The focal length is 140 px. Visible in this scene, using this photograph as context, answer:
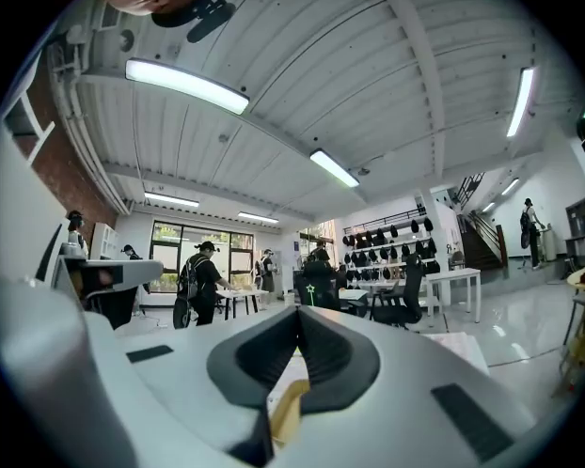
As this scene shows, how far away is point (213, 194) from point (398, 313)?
13.728 feet

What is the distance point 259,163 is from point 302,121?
112.8 centimetres

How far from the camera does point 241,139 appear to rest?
1.91 metres

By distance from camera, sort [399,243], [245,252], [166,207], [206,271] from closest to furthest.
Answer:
[206,271] → [399,243] → [166,207] → [245,252]

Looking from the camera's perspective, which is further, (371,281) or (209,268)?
(371,281)

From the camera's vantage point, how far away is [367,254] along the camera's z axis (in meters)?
3.20

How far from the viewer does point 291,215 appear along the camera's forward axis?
15.124 ft

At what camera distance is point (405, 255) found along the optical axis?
8.247 feet

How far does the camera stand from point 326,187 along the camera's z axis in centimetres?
340.7

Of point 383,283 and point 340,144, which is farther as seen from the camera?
point 383,283

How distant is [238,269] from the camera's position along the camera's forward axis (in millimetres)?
5011

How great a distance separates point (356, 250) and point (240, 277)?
409.5 cm

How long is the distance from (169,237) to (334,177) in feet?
16.98

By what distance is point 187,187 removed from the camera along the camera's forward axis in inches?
105.59

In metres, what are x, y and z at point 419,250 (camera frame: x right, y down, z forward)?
(2.590, 0.338, 2.288)

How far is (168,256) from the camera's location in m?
3.71

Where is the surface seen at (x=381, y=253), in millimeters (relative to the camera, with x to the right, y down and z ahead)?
(2040, 446, 2923)

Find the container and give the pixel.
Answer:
[289,409]
